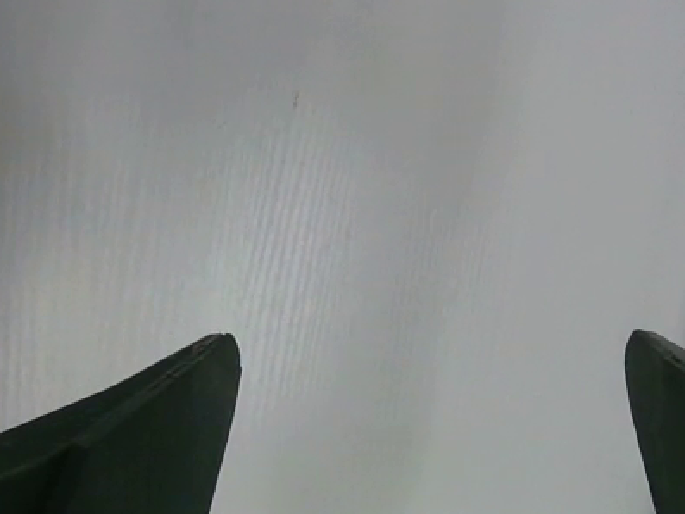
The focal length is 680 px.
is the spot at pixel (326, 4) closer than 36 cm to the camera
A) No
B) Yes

B

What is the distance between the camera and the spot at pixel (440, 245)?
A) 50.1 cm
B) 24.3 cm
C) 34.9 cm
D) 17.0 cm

C

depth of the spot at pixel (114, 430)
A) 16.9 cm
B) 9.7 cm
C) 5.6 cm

B

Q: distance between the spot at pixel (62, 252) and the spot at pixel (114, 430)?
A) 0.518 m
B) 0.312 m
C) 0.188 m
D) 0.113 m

C

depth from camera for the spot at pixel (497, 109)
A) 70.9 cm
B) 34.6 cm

B

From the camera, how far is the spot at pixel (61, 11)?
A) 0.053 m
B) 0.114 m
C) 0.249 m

C

